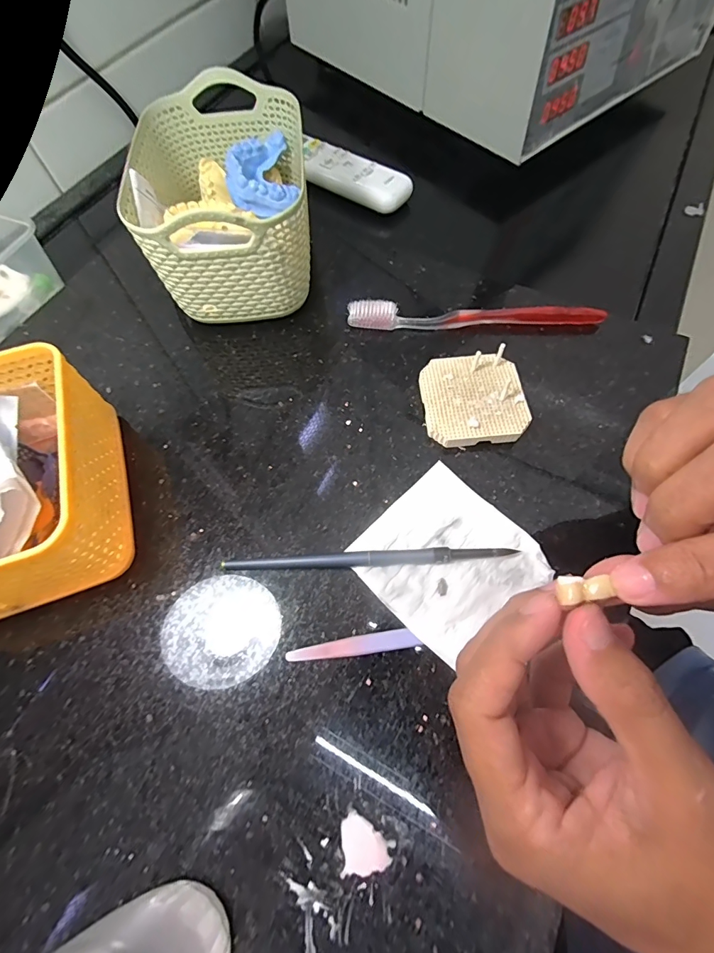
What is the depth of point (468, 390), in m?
0.268
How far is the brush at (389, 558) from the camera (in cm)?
23.2
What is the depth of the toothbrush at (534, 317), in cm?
30.5
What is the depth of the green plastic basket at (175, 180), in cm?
30.9
